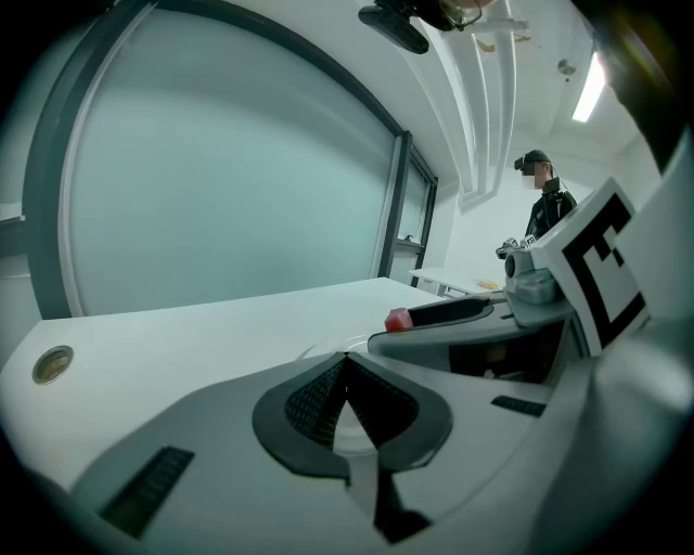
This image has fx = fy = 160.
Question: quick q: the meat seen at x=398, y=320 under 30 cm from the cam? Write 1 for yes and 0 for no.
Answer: 1

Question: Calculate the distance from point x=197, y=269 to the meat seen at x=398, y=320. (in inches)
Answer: I'd say 24.9 in.

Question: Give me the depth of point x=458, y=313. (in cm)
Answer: Somewhere near 13.9 cm.

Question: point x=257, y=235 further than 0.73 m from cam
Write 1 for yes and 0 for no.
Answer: 0

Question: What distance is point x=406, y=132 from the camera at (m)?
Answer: The depth is 0.932 m.

